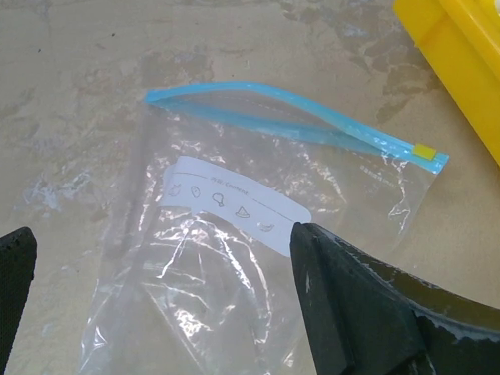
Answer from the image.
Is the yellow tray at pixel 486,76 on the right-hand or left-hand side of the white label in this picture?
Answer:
Right
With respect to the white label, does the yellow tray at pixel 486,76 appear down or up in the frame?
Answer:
Up
